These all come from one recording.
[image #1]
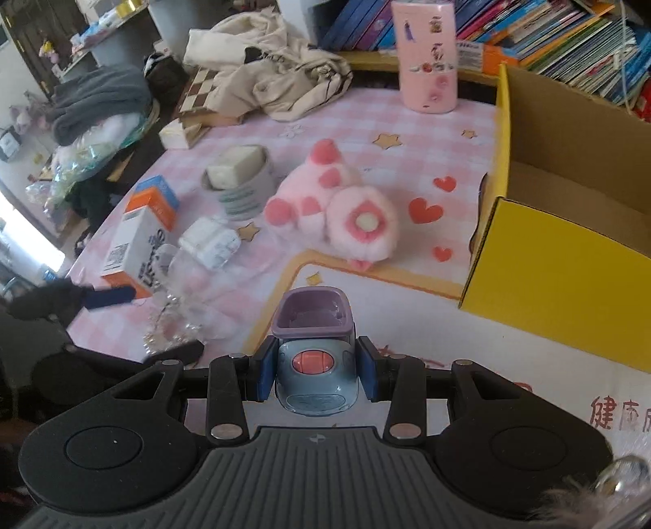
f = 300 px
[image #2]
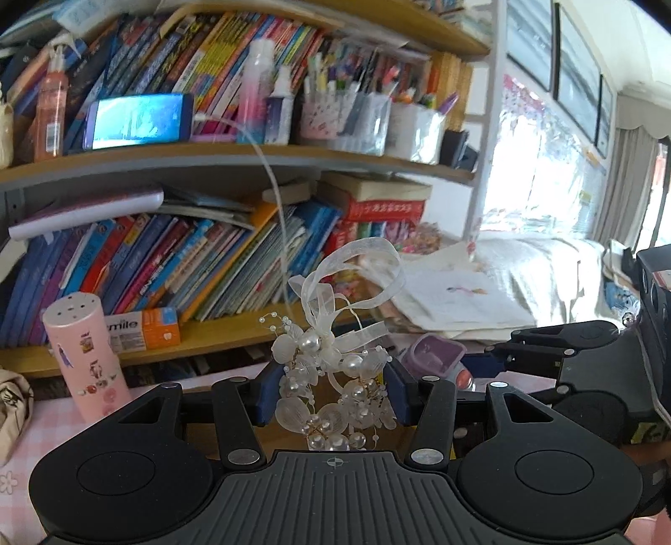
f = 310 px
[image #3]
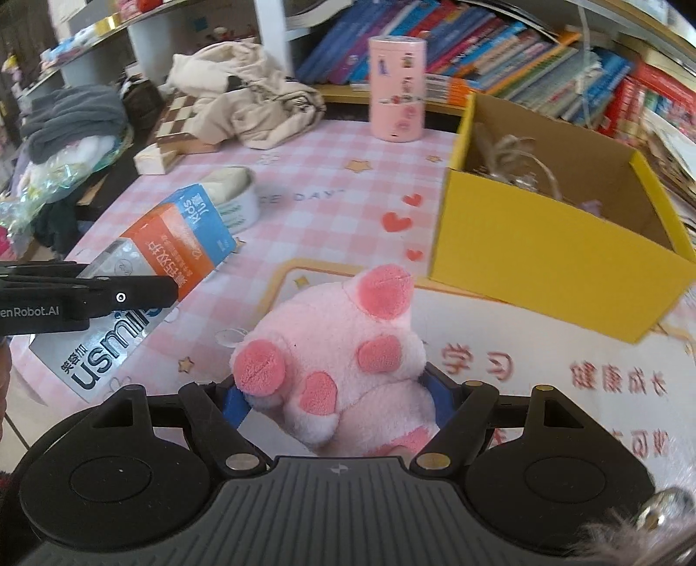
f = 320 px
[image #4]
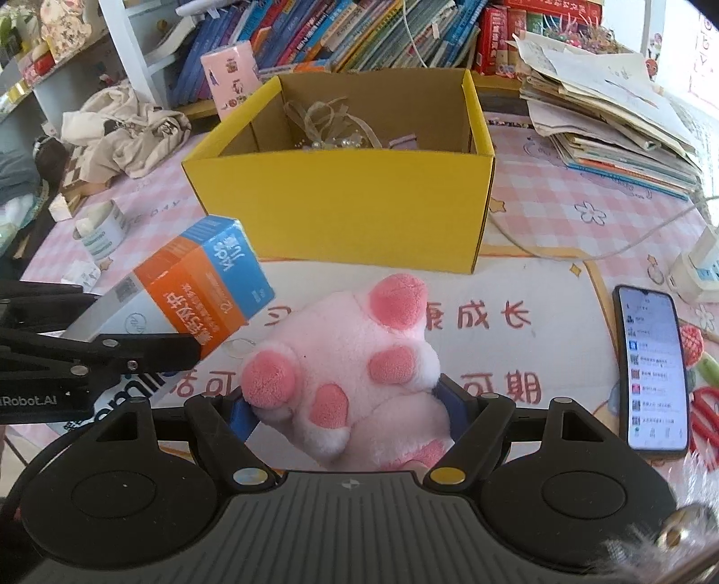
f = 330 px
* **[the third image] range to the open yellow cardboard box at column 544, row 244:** 0.206 m.
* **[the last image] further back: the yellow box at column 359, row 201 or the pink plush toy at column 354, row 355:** The yellow box.
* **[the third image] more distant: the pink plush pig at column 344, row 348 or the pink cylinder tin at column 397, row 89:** The pink cylinder tin.
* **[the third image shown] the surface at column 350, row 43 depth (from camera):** 0.480 m.
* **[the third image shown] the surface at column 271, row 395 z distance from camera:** 0.103 m.
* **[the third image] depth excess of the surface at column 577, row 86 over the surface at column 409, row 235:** 0.050 m.
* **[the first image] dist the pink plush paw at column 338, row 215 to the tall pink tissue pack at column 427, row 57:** 0.273 m.
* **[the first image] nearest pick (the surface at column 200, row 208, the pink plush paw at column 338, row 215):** The pink plush paw at column 338, row 215.
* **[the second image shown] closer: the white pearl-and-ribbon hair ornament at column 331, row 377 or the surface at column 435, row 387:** The surface at column 435, row 387.
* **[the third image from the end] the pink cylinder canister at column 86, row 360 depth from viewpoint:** 0.265 m.
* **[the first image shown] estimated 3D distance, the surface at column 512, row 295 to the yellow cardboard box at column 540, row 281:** 0.028 m.
